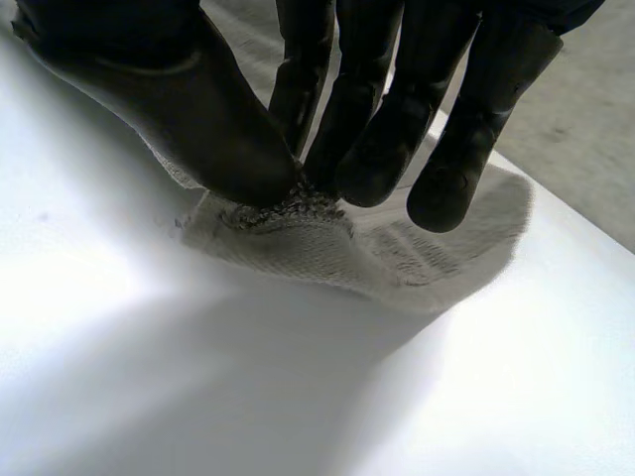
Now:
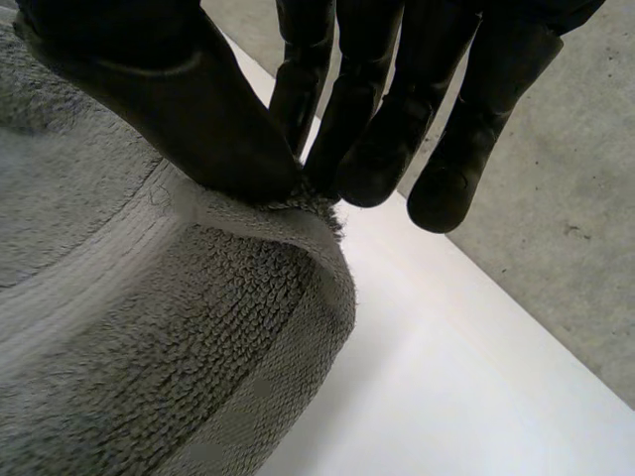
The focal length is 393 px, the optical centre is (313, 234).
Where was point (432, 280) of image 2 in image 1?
[583, 244]
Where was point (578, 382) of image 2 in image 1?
out of view
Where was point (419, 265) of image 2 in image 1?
[570, 232]
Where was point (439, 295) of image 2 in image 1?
[592, 254]
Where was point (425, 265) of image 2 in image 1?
[574, 233]
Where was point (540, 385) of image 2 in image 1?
out of view
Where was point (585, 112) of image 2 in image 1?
out of view
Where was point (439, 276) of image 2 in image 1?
[587, 242]
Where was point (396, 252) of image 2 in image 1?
[551, 221]
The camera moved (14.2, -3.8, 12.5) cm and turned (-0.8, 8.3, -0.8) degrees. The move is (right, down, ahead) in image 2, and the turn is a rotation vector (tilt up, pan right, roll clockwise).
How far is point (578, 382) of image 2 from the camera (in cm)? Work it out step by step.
In image 1: out of view, so can't triangulate
Depth by eye ≈ 41.5 cm
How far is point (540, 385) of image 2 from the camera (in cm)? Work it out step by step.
In image 1: out of view, so can't triangulate
Depth by eye ≈ 36.4 cm
